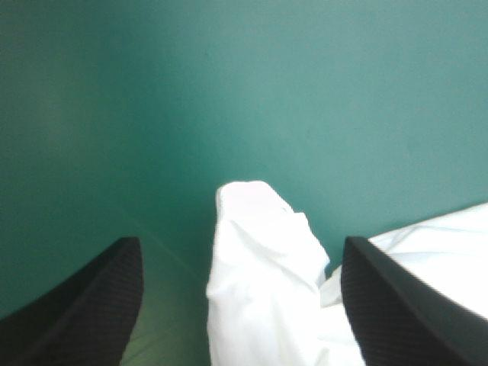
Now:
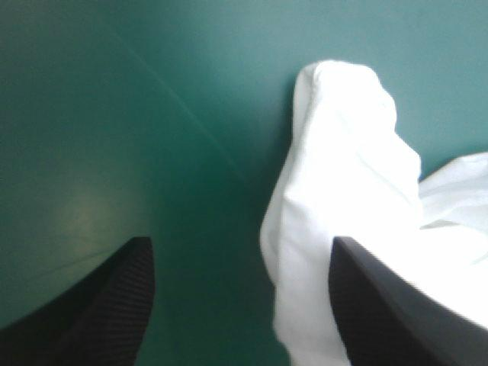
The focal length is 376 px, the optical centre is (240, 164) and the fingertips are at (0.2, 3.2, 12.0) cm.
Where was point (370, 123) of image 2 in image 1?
[271, 226]
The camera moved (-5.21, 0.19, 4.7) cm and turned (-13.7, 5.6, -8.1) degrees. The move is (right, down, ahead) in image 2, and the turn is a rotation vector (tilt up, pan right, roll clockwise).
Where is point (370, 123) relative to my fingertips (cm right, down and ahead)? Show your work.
In image 1: (271, 226)
Lens distortion: small
Without the rotation = (271, 226) rotated by (13.7, -5.6, 8.1) degrees = (231, 137)
Shift in x = 231 − 370 = -139 px
Pixels from centre = 231 − 240 = -9 px
Depth = (focal length × move right − pixels from centre × move ahead) ÷ shift = (376 × (-5.21) − (-9) × 4.7) ÷ (-139) = (-1958.96 − (-42.3)) ÷ (-139) = -1916.66 ÷ (-139) = 13.8 cm
Right of the camera = (x − centre x) × depth ÷ focal length = (370 − 240) × 13.8 ÷ 376 = 4.8 cm
Down from the camera = (y − centre y) × depth ÷ focal length = (123 − 164) × 13.8 ÷ 376 = -1.5 cm
From the fingertips = (right, down, depth) − fingertips = (4.8, -1.5, 13.8) − (0.2, 3.2, 12.0) = (4.6, -4.7, 1.8) cm
Would closing now pinch that exact spot? no
